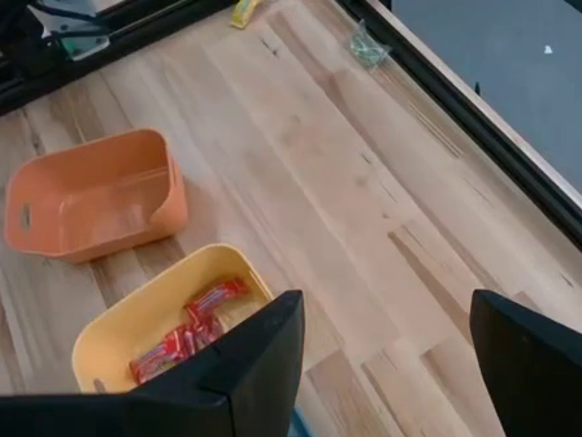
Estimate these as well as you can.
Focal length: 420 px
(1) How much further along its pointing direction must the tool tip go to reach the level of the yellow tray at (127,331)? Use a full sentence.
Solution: The along-axis distance from the fingertips to the yellow tray at (127,331) works out to 8.5 inches.
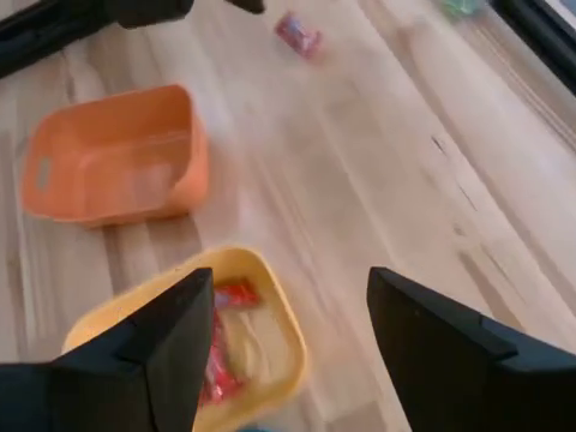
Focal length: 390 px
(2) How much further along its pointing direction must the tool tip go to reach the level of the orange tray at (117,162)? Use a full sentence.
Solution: The along-axis distance from the fingertips to the orange tray at (117,162) works out to 11.3 inches.
